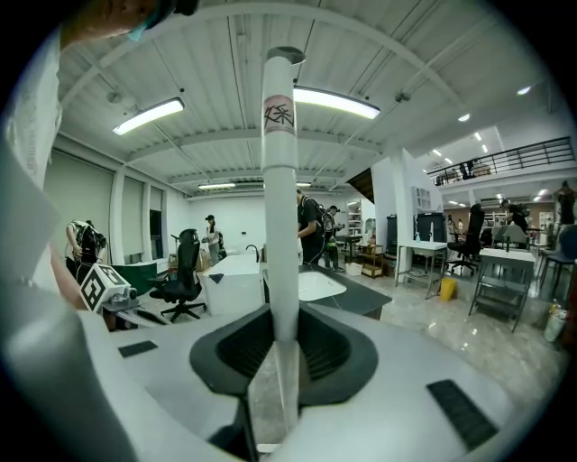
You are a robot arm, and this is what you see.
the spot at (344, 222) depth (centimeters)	492.4
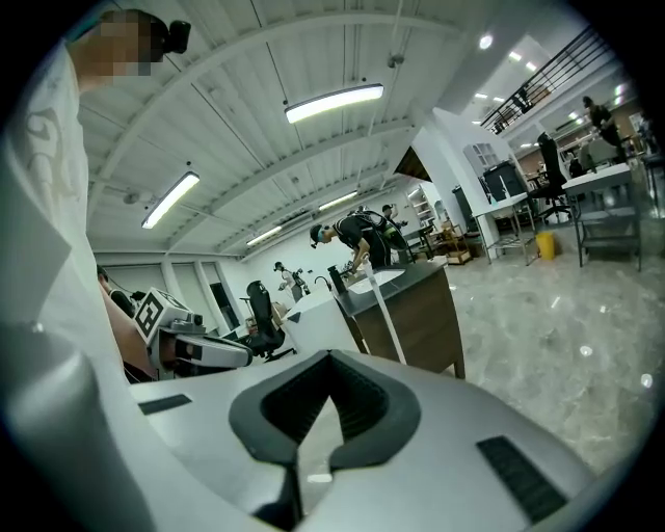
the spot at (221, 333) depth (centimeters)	340.7
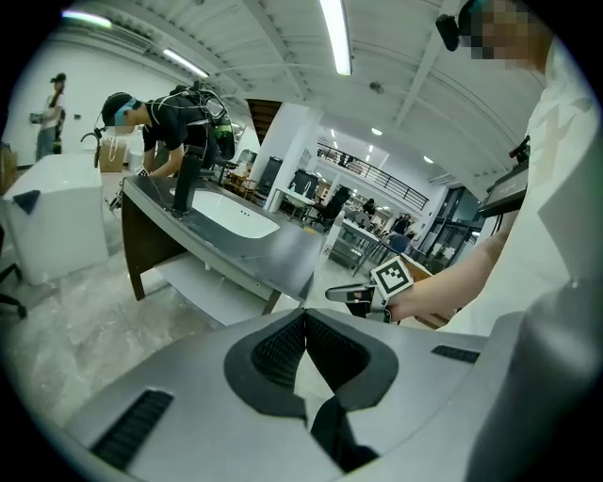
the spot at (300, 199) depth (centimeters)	249.1
